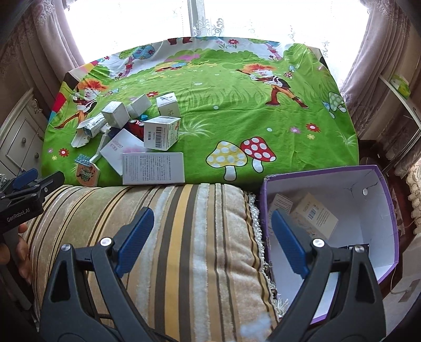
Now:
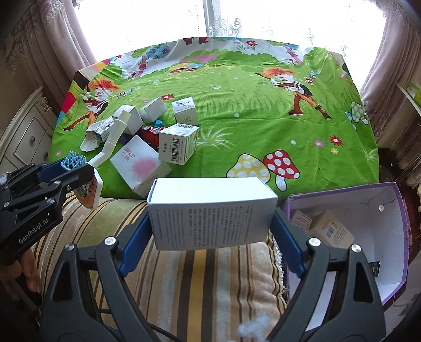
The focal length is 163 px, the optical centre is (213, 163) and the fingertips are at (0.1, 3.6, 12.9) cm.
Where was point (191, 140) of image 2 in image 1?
[173, 129]
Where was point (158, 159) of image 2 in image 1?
[143, 147]
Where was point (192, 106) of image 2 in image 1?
[174, 100]
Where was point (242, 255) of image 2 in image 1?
[218, 226]
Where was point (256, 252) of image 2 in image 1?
[233, 225]
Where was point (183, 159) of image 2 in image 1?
[165, 145]
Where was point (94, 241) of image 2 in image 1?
[82, 222]
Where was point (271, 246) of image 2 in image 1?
[249, 223]
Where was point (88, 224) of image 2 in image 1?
[78, 207]
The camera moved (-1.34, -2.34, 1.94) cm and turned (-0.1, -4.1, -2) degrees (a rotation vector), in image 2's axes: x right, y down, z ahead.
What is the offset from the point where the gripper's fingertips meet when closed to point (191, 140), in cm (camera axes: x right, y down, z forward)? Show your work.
In image 1: (173, 129)
Lens distortion: too large to triangulate
Depth ≈ 22.4 cm
Right of the camera = (x − centre x) × depth / focal length = (191 − 213) × 22.4 / 163 = -3.0 cm
Down from the camera = (y − centre y) × depth / focal length = (140 − 163) × 22.4 / 163 = -3.2 cm
From the fingertips = (right, down, depth) − fingertips = (-3.0, -3.2, 22.4) − (0.1, 3.6, 12.9) = (-3.1, -6.8, 9.5) cm
If I closed now, would that point be between the fingertips? no
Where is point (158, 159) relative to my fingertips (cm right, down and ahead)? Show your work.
In image 1: (143, 147)
Lens distortion: too large to triangulate
Depth ≈ 22.6 cm
Right of the camera ≈ -8.0 cm
Down from the camera ≈ -0.5 cm
From the fingertips = (right, down, depth) − fingertips = (-8.0, -0.5, 22.6) − (0.1, 3.6, 12.9) = (-8.1, -4.1, 9.7) cm
If I closed now, would that point be between the fingertips? no
